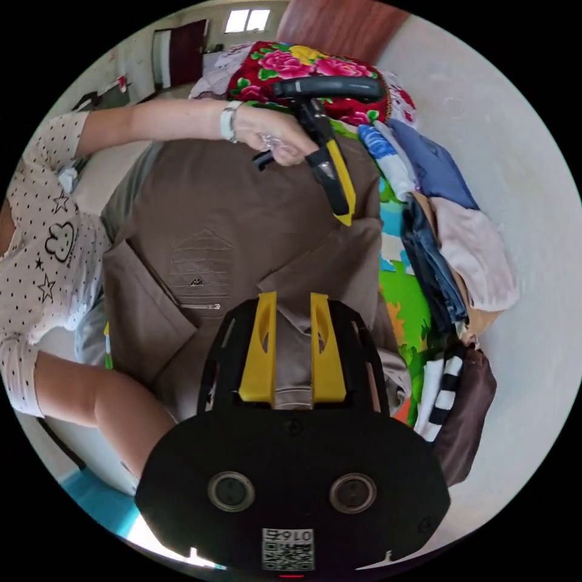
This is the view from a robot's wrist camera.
Let me know the depth of the spot at (x=281, y=259). Measure in mm.
Answer: Approx. 296 millimetres
Check the photo: how much farther is the spot at (x=190, y=287) than the spot at (x=355, y=388)? Measure in mm.
Answer: Approx. 188 millimetres
the spot at (x=311, y=215) further than 100 millimetres from cam
(Y/N)
Answer: Y
Which one is less deep in the scene, the spot at (x=250, y=222) or the spot at (x=157, y=331)?
Answer: The spot at (x=157, y=331)
Does the spot at (x=173, y=213) lie beyond 500 millimetres of the camera? (Y/N)
Answer: N
